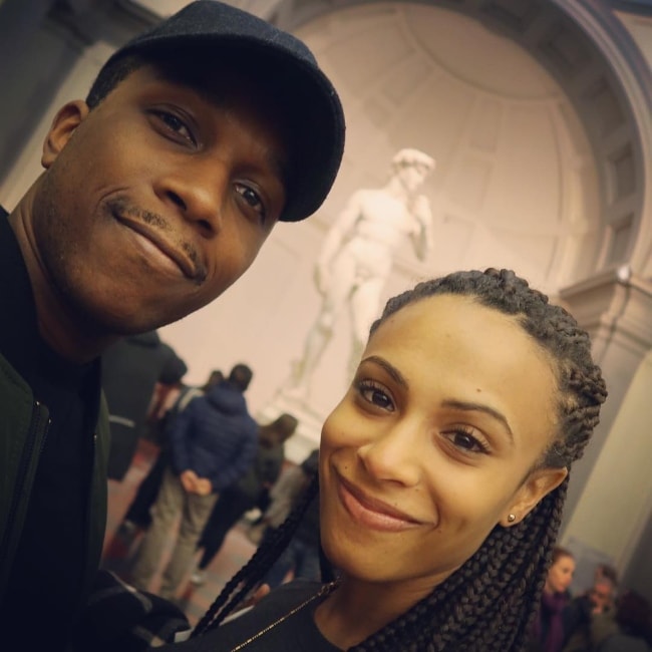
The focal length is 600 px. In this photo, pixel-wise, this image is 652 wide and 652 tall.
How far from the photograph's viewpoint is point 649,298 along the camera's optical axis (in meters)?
5.68

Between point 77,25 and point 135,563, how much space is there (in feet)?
11.8

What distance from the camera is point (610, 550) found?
5238mm

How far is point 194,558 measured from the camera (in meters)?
2.93

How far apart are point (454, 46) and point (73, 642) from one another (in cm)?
721

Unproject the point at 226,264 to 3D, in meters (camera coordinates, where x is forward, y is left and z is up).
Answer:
(0.91, 0.15, 0.09)

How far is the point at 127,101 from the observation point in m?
0.88

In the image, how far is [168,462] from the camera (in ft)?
9.96

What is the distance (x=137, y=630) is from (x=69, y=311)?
0.52 m

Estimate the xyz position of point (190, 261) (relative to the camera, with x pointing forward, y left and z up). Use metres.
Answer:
(0.83, 0.19, 0.09)

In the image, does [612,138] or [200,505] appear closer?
[200,505]

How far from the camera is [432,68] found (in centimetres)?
714

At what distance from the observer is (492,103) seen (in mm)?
7195

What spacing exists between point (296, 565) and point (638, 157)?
17.2ft

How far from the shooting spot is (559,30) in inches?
241

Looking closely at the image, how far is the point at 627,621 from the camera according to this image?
2656 mm

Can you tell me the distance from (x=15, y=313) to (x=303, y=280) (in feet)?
22.0

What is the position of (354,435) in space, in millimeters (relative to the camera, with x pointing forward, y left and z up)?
(845, -40, -154)

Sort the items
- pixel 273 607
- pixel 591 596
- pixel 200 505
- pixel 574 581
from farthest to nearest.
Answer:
pixel 574 581, pixel 591 596, pixel 200 505, pixel 273 607

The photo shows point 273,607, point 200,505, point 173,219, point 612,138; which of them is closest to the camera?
point 173,219

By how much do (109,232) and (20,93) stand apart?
154 inches

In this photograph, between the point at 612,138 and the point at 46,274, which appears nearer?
the point at 46,274

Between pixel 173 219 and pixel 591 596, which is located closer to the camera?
pixel 173 219
